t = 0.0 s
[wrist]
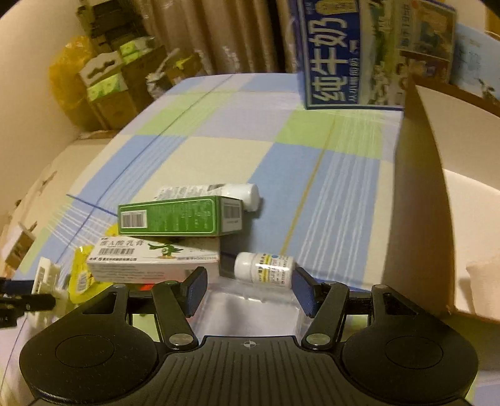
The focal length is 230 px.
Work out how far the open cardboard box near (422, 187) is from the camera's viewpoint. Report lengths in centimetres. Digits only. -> 11.9
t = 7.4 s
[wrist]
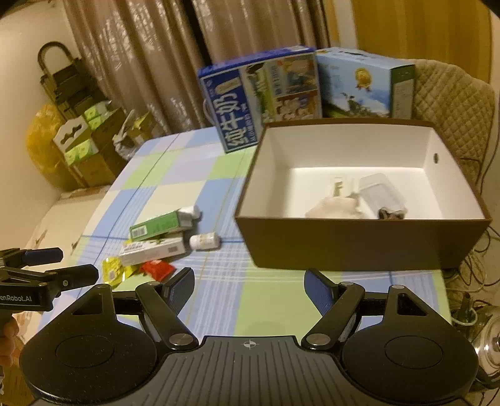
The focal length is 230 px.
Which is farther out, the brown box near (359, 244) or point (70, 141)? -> point (70, 141)
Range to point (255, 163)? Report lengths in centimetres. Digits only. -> 36.7
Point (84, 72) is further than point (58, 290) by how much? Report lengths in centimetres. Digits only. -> 126.9
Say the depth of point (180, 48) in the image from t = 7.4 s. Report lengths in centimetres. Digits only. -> 122.9
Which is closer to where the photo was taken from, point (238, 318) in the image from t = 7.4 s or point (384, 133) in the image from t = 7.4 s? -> point (238, 318) in the image from t = 7.4 s
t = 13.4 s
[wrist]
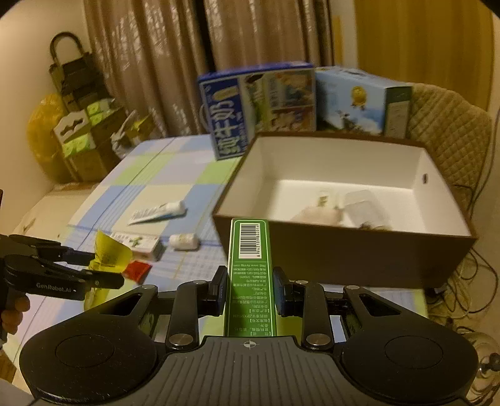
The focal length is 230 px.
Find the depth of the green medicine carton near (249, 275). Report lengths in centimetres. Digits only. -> 12.2
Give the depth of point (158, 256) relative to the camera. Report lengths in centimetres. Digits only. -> 40.2
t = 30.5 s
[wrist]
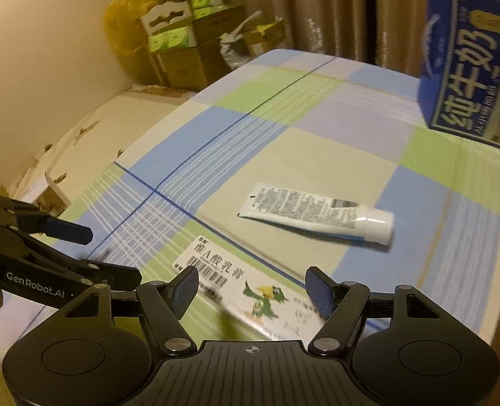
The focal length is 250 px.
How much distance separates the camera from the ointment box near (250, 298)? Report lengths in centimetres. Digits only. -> 16.9
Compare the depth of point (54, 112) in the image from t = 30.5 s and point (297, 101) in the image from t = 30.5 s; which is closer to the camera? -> point (297, 101) in the image from t = 30.5 s
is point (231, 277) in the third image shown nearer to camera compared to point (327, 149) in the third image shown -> yes
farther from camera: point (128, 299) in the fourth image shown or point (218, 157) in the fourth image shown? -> point (218, 157) in the fourth image shown
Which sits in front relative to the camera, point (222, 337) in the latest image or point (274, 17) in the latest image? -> point (222, 337) in the latest image
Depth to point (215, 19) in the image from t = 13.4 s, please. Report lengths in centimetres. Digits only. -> 108.3
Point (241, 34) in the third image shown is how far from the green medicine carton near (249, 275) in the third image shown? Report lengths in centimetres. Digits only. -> 160.4
